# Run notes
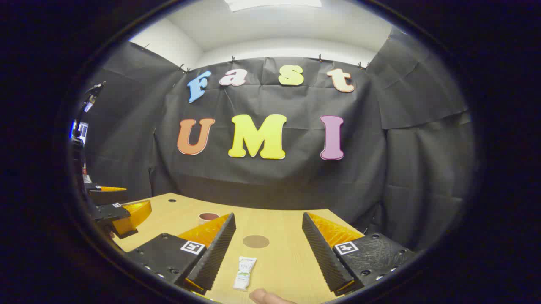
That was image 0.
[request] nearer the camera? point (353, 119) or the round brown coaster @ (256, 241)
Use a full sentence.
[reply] Weighing point (353, 119) against the round brown coaster @ (256, 241) for camera distance, the nearer is the round brown coaster @ (256, 241).
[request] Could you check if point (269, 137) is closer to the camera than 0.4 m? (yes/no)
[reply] No
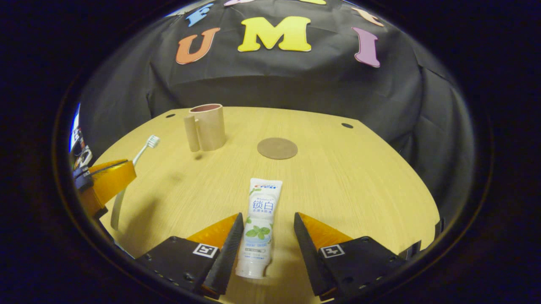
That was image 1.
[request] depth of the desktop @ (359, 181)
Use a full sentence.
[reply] The distance from the camera to the desktop @ (359, 181) is 0.228 m.
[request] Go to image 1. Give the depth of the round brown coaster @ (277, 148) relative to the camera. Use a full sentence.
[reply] The distance from the camera to the round brown coaster @ (277, 148) is 0.316 m.
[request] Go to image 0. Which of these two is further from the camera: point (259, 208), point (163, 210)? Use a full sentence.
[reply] Out of point (259, 208) and point (163, 210), the one further from the camera is point (259, 208).
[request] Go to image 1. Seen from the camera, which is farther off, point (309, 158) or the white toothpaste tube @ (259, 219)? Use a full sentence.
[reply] From the camera's viewpoint, the farther of point (309, 158) and the white toothpaste tube @ (259, 219) is point (309, 158).
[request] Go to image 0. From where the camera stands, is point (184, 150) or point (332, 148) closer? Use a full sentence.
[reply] For point (184, 150) versus point (332, 148), closer to the camera is point (332, 148).
